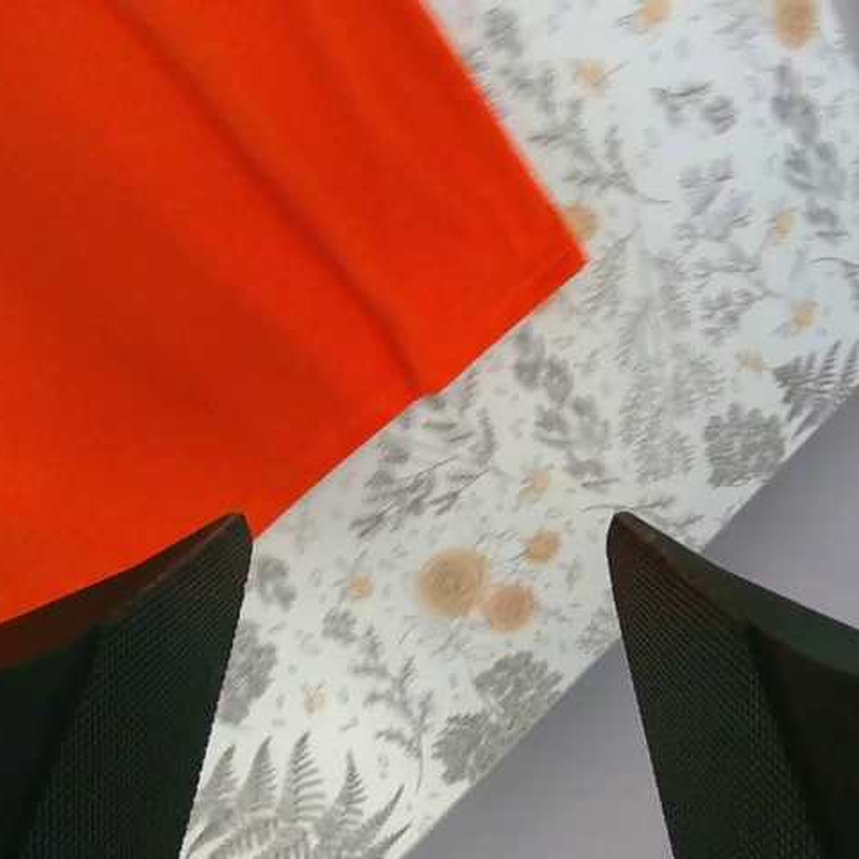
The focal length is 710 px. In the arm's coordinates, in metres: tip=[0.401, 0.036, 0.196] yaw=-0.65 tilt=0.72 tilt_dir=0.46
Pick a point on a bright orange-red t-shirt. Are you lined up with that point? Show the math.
Bright orange-red t-shirt: at (179, 240)
Spot straight below the gripper: (284, 388)
Gap right in the picture: about -0.040 m
Gap up in the picture: about 0.064 m
Picture right, in the arm's axes = (cos(yaw), sin(yaw)) = (cos(-0.65), sin(-0.65)) = (0.796, -0.605)
Picture up, in the arm's axes = (-sin(yaw), cos(yaw)) = (0.605, 0.796)
Move = gap right * picture right + gap up * picture up = -0.040 * (0.796, -0.605) + 0.064 * (0.605, 0.796) = (0.007, 0.075) m
New position = tip + move = (0.401, 0.036) + (0.007, 0.075) = (0.408, 0.111) m
Length of the move = sqrt(0.007^2 + 0.075^2) = 0.075 m
Lined up (within 0.02 m)? 0.075 >= 0.02, so no
